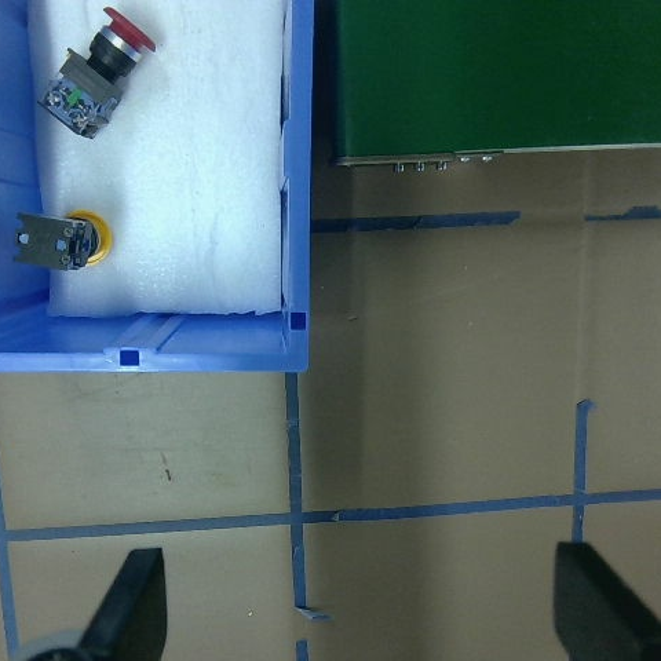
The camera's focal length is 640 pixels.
For alignment with the yellow-capped button at column 66, row 240, what lateral step should the arm take? Roughly is fine. That's 156 mm left.
Sideways, where's the red-capped button at column 94, row 75 compared to the fingertips? Roughly is fine. Maybe 149 mm left.
How far forward must the end effector still travel before its fingertips come level with the red-capped button at column 94, row 75? Roughly is fine. Around 270 mm forward.
In the wrist camera, up or down from the end effector centerline, how far is the yellow-capped button at column 66, row 240? Roughly is fine. About 87 mm up.
how much further forward from the fingertips to the yellow-capped button at column 66, row 240
Roughly is fine. Looks like 230 mm.
